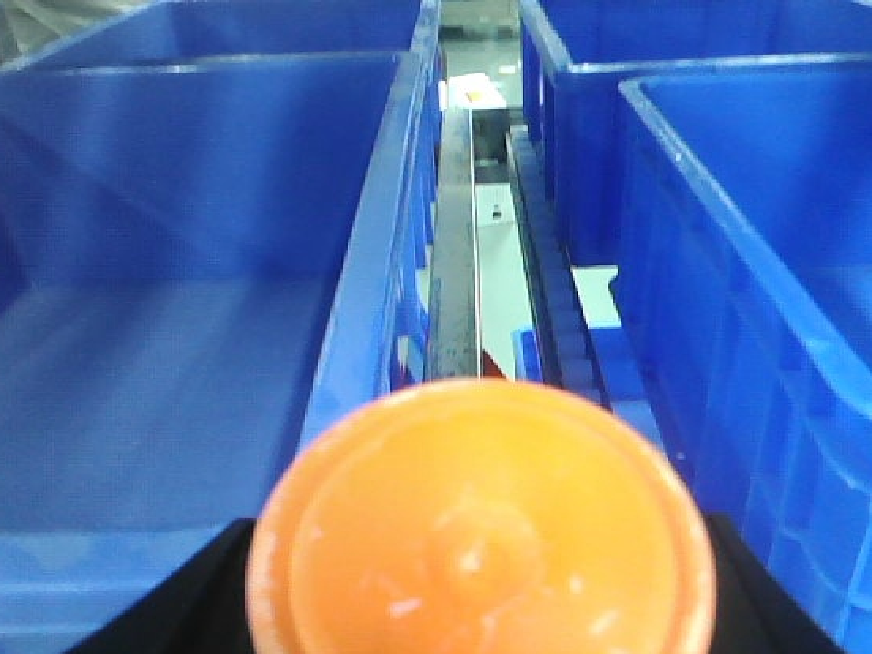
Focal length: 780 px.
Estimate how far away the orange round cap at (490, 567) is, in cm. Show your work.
Physical size ≈ 4.9 cm
Opposite edges: (248, 567), (713, 567)
Size in pixels = 713 − 248 = 465 px
Distance = focal length × physical size / size in pixels = 780 × 4.9 / 465 = 8.2 cm
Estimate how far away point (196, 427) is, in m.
0.473
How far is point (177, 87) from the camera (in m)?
0.546
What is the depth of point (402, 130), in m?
0.378
